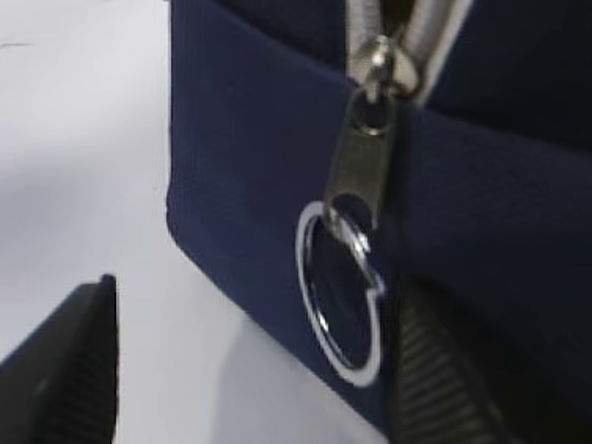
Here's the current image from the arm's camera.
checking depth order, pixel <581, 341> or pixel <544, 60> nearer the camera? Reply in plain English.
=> When pixel <581, 341> and pixel <544, 60> are compared by distance to the camera, the closer is pixel <544, 60>.
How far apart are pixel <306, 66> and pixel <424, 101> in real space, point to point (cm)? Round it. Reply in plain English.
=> The Euclidean distance from pixel <306, 66> to pixel <424, 101> measures 2 cm.
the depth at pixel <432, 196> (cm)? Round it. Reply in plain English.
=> Looking through the camera, pixel <432, 196> is about 11 cm away.
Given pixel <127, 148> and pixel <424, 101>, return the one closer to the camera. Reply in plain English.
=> Weighing pixel <127, 148> against pixel <424, 101> for camera distance, the nearer is pixel <424, 101>.
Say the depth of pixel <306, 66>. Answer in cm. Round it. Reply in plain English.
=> Looking through the camera, pixel <306, 66> is about 11 cm away.
